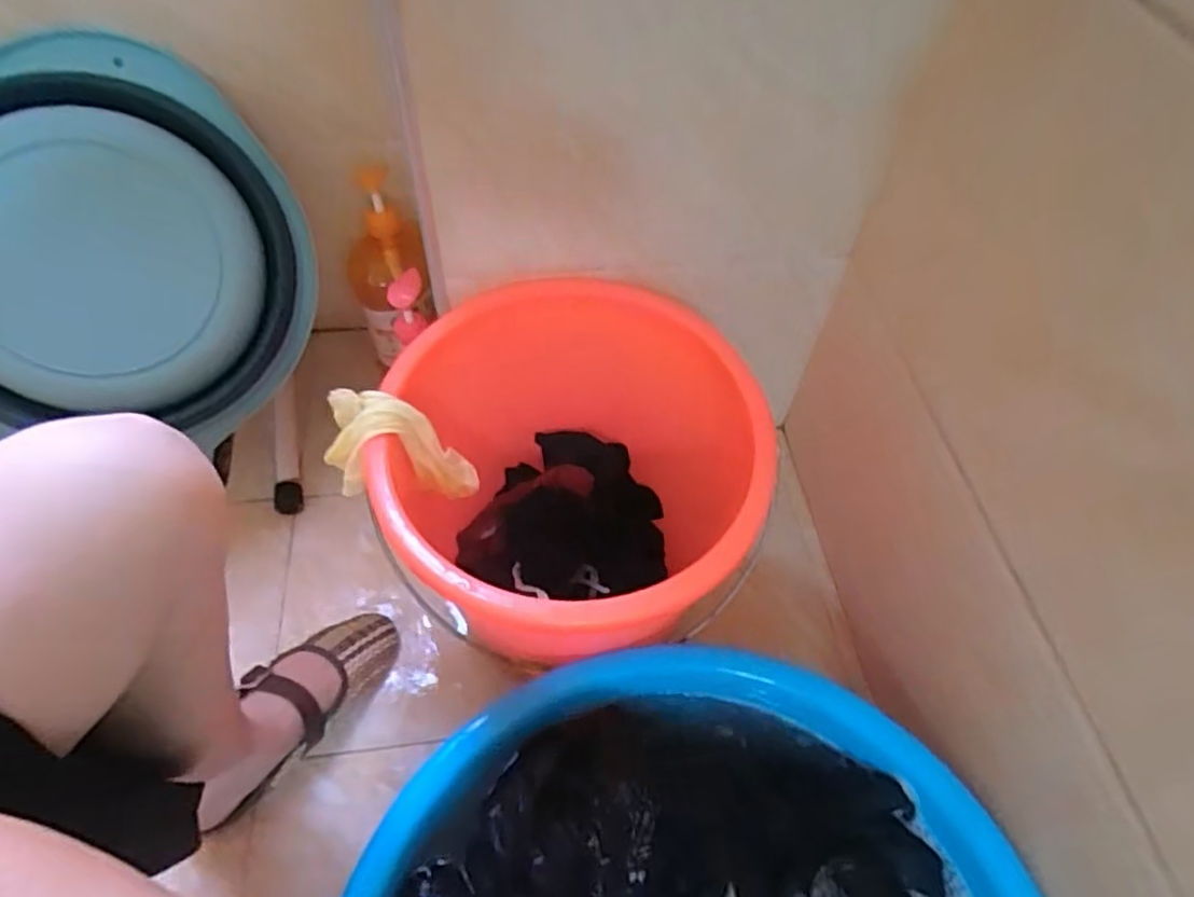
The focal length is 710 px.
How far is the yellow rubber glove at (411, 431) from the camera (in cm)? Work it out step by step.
Opposite edges: (324, 461), (469, 461)
Real size ≈ 11.9 cm
Size in pixels = 469 - 324 = 145 px
Depth = focal length · real size / size in pixels = 710 · 11.9 / 145 = 58.3 cm
